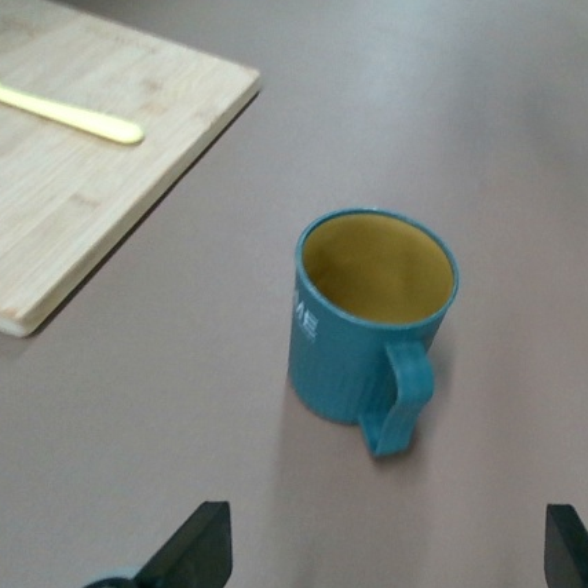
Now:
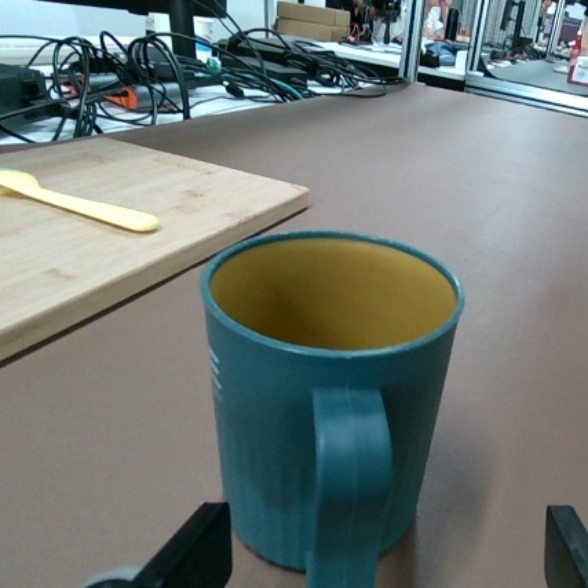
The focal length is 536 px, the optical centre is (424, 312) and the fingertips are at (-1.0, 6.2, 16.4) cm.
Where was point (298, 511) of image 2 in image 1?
[360, 395]
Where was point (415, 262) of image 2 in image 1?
[425, 237]
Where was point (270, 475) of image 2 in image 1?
[346, 380]
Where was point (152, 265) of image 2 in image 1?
[157, 182]
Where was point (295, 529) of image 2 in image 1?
[355, 403]
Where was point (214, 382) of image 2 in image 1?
[304, 329]
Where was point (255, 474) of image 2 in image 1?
[335, 378]
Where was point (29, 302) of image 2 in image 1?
[79, 233]
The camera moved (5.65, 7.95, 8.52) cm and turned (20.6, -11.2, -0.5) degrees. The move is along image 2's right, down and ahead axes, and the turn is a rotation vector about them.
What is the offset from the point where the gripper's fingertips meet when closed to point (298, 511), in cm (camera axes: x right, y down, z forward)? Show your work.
Same point in image 1: (360, 395)
Lens distortion: small
Corrected for the turn = (360, 395) rotated by (-20.6, 11.2, 0.5) degrees = (463, 613)
Shift in x = 463 - 298 = 165 px
Pixels from centre = 463 - 424 = 39 px
Depth = (focal length * move right - pixels from centre * move ahead) / shift = (536 * 5.65 - 39 * 8.52) / 165 = (3028.4 - 332.28) / 165 = 2696.12 / 165 = 16.3 cm
Right of the camera = (x - centre x) * depth / focal length = (298 - 424) * 16.3 / 536 = -3.8 cm
Down from the camera = (y - centre y) * depth / focal length = (511 - 312) * 16.3 / 536 = 6.1 cm
Offset = (right, down, depth) - fingertips = (-3.8, 6.1, 16.3) - (-1.0, 6.2, 16.4) = (-2.8, -0.1, -0.1) cm
Is that point where the fingertips would close? maybe
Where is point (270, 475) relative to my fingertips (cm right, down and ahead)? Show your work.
Same point in image 1: (346, 380)
Lens distortion: small
Corrected for the turn = (346, 380) rotated by (-20.6, 11.2, 0.5) degrees = (448, 593)
Shift in x = 448 - 270 = 178 px
Pixels from centre = 448 - 424 = 24 px
Depth = (focal length * move right - pixels from centre * move ahead) / shift = (536 * 5.65 - 24 * 8.52) / 178 = (3028.4 - 204.48) / 178 = 2823.92 / 178 = 15.9 cm
Right of the camera = (x - centre x) * depth / focal length = (270 - 424) * 15.9 / 536 = -4.6 cm
Down from the camera = (y - centre y) * depth / focal length = (475 - 312) * 15.9 / 536 = 4.8 cm
Offset = (right, down, depth) - fingertips = (-4.6, 4.8, 15.9) - (-1.0, 6.2, 16.4) = (-3.6, -1.4, -0.5) cm
Is that point where the fingertips would close? maybe
